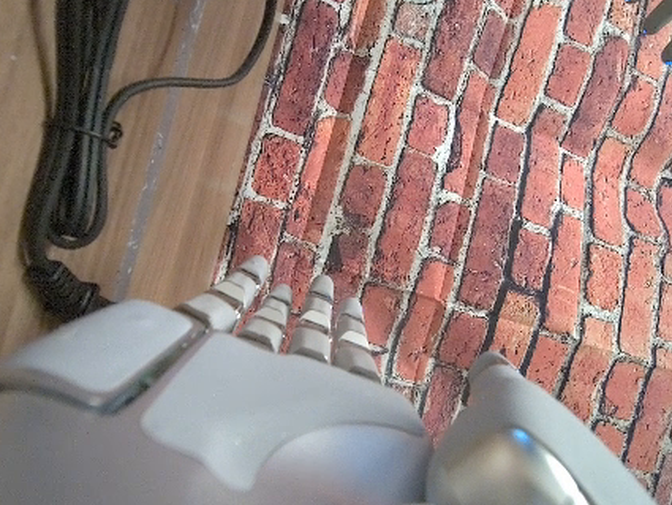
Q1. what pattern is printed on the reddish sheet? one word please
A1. bricks

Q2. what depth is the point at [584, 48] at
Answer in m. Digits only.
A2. 0.609

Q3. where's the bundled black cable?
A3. it's on the wood-look surface, to the left of the red patterned sheet.

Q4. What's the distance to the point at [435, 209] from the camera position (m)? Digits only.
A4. 0.554

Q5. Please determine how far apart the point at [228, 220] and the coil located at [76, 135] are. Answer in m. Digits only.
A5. 0.376

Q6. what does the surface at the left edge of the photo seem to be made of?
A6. it looks like it's made of wood, or something with a wood grain.

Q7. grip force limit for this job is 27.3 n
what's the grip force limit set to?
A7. the grip force limit is 27.3 n.

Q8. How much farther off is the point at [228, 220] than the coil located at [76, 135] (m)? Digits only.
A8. 0.372

